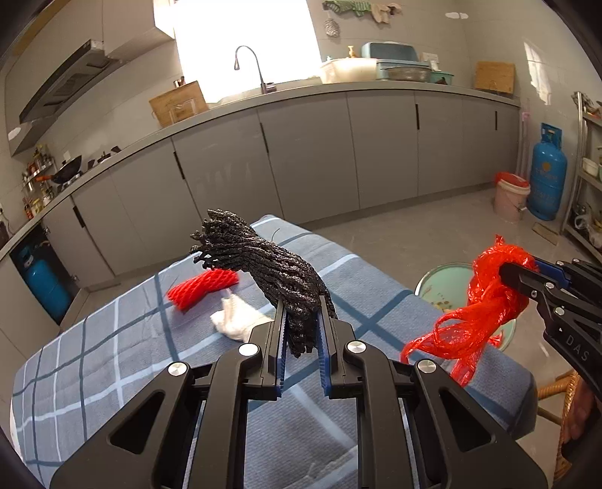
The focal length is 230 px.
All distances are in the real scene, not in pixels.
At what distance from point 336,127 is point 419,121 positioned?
49.7 centimetres

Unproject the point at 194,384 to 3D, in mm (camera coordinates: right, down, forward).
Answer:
(-34, 45, 61)

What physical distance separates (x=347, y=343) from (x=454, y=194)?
168.8 centimetres

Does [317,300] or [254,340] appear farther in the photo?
[317,300]

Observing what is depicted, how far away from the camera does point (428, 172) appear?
1201 millimetres

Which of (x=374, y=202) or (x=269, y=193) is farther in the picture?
(x=374, y=202)

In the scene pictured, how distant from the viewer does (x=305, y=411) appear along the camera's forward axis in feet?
0.571

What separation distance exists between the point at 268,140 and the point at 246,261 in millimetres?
990

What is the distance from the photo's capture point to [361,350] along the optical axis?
7.3cm

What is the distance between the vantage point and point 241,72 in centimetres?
115.2

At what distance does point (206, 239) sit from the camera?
15.1 cm

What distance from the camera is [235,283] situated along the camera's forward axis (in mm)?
334

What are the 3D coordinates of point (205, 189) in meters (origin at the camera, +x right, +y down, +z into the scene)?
(-0.456, -0.286, 1.065)

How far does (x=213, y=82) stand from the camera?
1190mm

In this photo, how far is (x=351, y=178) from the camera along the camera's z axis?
116.7 centimetres

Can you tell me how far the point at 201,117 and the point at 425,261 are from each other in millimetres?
1210

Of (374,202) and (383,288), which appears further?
(374,202)

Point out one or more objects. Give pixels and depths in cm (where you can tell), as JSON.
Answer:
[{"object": "pink bucket", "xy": [510, 198]}, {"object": "red foam net", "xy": [202, 288]}, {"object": "table", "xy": [112, 361]}, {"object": "crumpled white tissue", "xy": [236, 320], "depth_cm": 25.4}, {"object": "blue gas cylinder", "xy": [548, 177]}, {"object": "black foam net", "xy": [263, 260]}]
